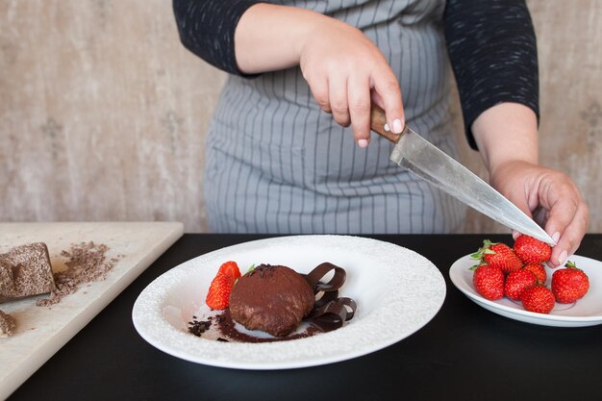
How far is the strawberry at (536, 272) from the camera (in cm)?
70.4
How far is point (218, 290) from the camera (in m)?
0.703
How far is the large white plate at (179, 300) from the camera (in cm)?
63.6
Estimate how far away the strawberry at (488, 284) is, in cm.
66.7
